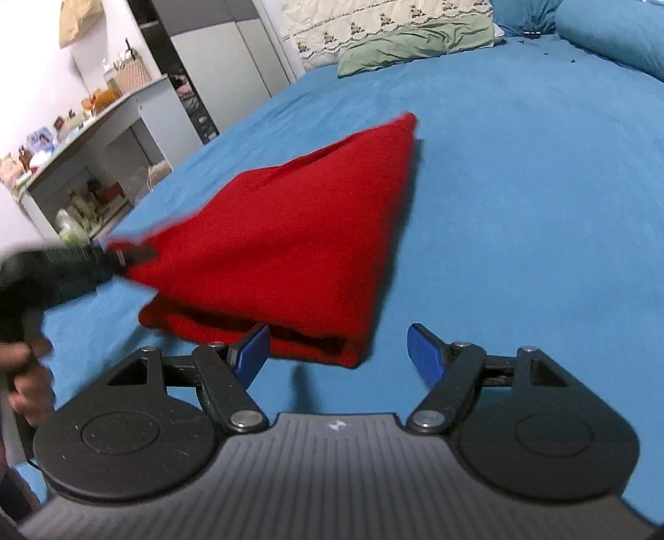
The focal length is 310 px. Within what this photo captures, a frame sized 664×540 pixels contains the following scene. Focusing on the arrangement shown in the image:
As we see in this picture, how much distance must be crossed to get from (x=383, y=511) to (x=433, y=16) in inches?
63.35

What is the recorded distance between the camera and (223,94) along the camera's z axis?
113.8cm

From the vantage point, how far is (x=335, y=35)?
1.239m

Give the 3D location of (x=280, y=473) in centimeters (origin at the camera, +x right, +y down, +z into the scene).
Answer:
(-1.0, 3.7, 4.5)

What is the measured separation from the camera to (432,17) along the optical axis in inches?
40.84

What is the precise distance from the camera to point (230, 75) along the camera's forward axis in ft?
3.863

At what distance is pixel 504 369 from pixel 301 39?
173.2 centimetres

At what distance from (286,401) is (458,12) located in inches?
62.62

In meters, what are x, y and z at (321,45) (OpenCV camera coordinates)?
(-0.079, -1.123, 1.290)

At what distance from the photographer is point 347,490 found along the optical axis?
4.2 cm

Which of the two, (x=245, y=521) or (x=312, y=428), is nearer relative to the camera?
(x=245, y=521)

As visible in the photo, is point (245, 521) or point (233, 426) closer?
point (245, 521)

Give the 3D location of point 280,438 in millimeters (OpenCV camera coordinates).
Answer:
(-11, 35, 54)

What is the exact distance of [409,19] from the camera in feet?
3.544

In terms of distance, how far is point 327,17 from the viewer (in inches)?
46.80

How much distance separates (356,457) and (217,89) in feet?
4.633

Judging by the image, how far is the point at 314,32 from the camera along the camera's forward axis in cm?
125.5

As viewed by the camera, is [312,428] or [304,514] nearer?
[304,514]

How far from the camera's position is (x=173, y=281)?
21.2 centimetres
